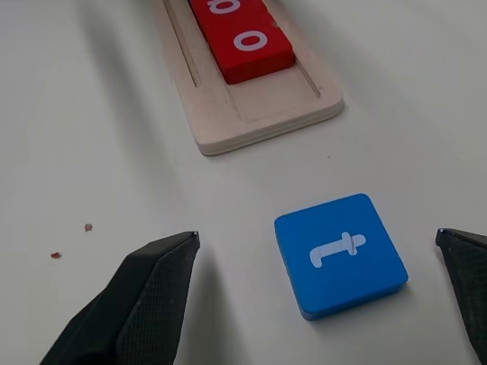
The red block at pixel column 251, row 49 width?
1.3 in.
